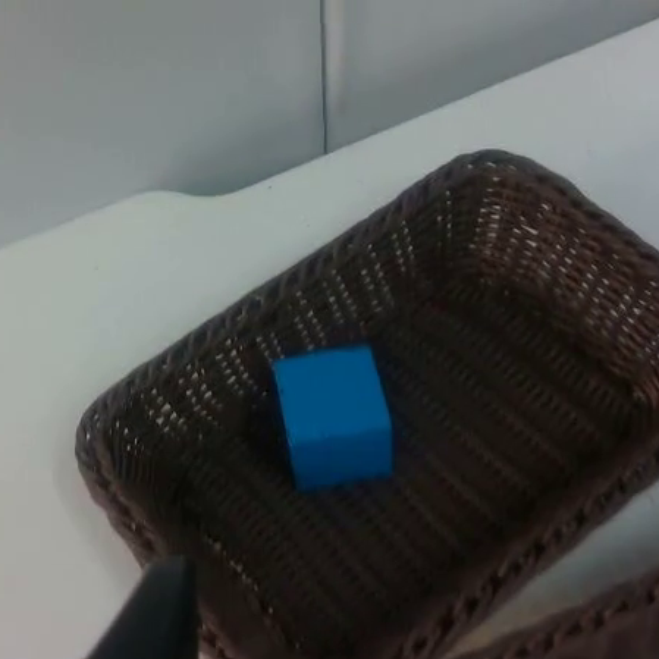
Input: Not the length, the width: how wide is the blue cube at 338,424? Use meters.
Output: Approximately 0.048 m.
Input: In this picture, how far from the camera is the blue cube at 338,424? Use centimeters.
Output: Approximately 42.1 cm.
